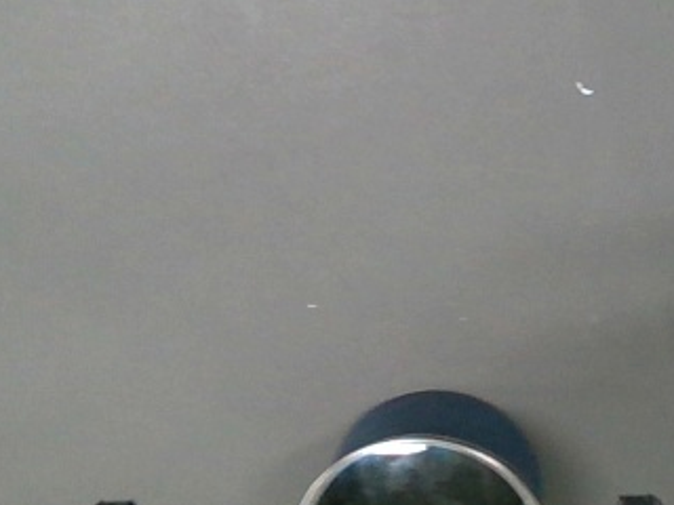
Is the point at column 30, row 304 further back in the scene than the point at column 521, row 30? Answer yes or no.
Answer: yes
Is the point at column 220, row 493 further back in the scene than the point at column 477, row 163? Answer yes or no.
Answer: yes
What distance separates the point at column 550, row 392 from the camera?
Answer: 57.8 cm
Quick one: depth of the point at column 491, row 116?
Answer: 53.7 cm
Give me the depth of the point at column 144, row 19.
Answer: 56.8 cm
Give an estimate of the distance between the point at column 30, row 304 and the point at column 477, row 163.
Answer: 35.1 cm
